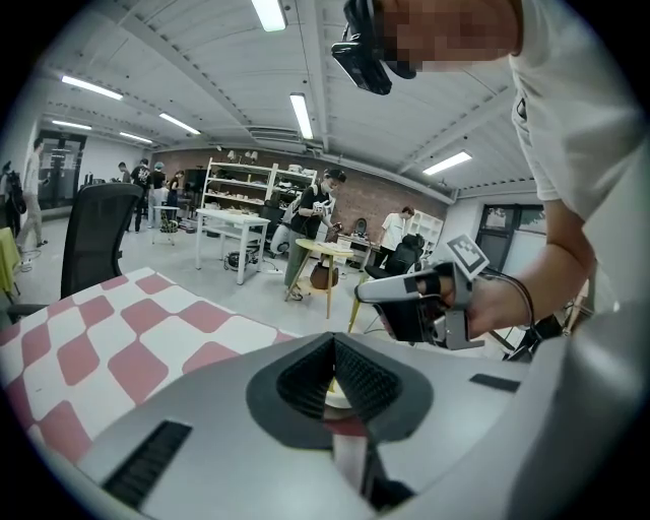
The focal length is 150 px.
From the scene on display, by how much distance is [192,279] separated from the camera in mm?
1489

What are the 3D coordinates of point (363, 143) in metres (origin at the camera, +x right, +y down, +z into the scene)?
(0.821, -2.621, 2.949)

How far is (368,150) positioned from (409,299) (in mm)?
4159

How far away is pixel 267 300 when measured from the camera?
5.334ft

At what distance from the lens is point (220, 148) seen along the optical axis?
9.955ft

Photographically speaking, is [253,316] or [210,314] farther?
[253,316]

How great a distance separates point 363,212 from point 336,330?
11.014 feet

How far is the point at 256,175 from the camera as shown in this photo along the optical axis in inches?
140.62

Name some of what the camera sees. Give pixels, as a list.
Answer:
- cup (338, 394)
- office chair (95, 238)

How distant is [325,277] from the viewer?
5.053ft

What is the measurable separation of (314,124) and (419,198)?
3.337 meters

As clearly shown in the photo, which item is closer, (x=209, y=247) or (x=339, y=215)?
(x=209, y=247)

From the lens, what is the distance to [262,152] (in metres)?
3.641

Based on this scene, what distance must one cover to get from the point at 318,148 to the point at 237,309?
3.804 meters

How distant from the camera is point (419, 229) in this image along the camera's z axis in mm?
3790

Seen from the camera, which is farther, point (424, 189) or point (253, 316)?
point (424, 189)

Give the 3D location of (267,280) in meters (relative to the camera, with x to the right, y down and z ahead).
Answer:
(-0.829, 0.311, 2.040)

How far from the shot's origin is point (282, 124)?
2.694 metres
